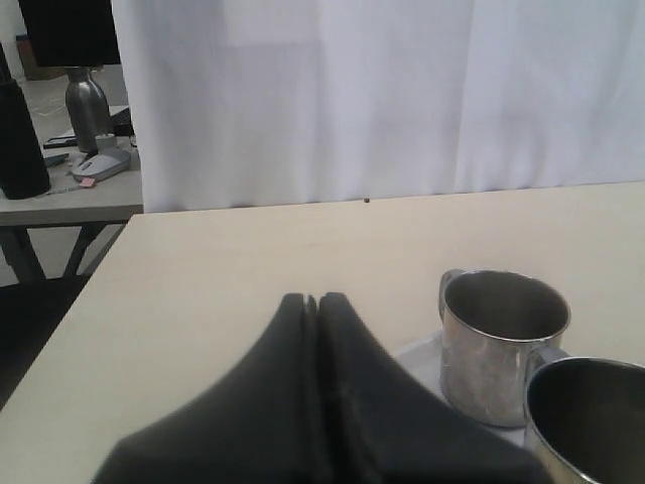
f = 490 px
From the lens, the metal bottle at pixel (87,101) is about 106 centimeters away.
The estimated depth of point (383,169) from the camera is 69 centimeters.
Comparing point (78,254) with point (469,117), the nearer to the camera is point (469,117).
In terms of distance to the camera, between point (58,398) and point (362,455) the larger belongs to point (58,398).
